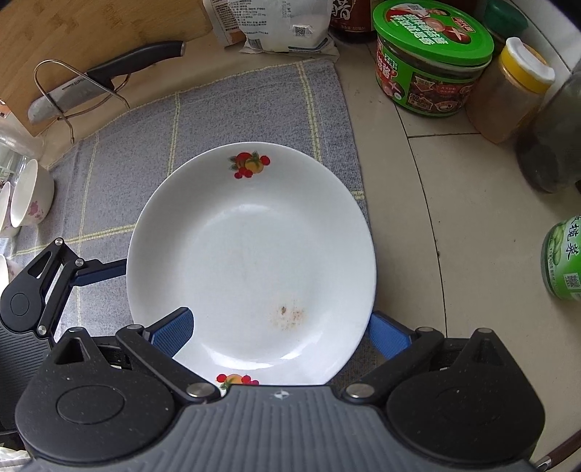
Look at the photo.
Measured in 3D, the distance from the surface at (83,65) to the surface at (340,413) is 39.6 centimetres.
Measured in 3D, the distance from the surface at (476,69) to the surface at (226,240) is 23.0 centimetres.
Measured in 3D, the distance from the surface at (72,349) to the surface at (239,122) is 23.5 centimetres.
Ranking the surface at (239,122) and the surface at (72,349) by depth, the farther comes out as the surface at (239,122).
